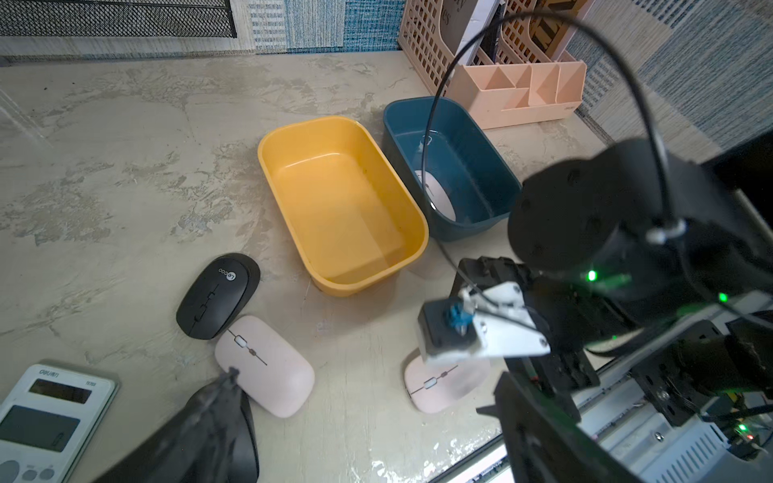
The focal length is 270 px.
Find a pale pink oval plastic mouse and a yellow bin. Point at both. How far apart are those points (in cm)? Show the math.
Pale pink oval plastic mouse: at (275, 378), depth ≈ 28.4 cm
Yellow bin: at (352, 215), depth ≈ 40.1 cm
Difference across the image ≈ 18.2 cm
Depth difference = 40.1 − 28.4 = 11.7 cm
Distance = √(difference across the image² + depth difference²) = √(18.2² + 11.7²) = 21.6 cm
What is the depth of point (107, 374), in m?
0.267
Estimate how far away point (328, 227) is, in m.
0.384
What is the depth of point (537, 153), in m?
0.560
